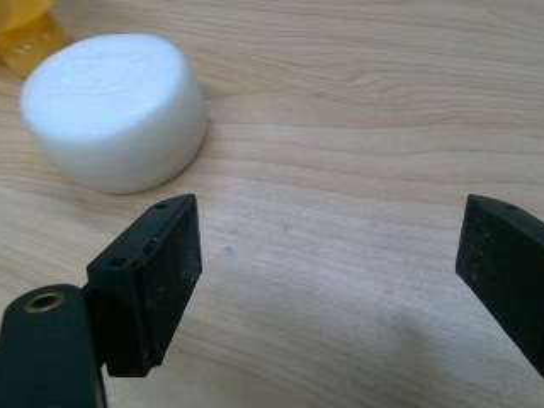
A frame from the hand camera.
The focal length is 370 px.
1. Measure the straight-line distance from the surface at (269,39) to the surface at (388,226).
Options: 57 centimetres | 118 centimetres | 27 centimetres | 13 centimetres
13 centimetres
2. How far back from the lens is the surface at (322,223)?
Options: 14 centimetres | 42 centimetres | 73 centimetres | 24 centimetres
14 centimetres
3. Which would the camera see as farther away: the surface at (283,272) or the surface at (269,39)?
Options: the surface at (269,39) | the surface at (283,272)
the surface at (269,39)
